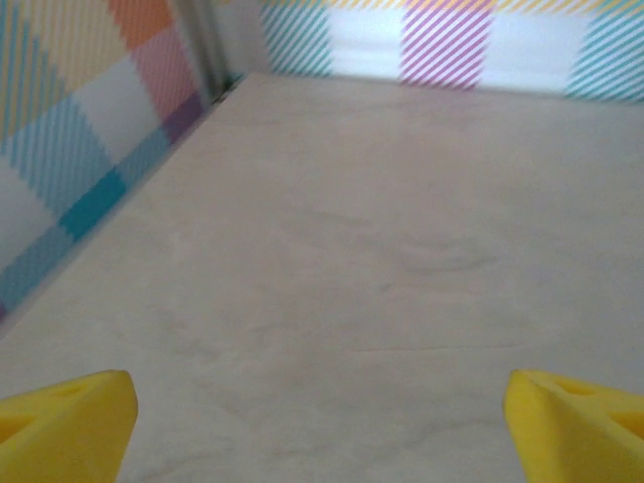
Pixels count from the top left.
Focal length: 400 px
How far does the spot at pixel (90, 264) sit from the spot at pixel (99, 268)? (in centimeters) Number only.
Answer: 1.1
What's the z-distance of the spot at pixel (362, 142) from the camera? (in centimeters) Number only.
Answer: 39.4
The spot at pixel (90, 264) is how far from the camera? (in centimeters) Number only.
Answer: 32.5
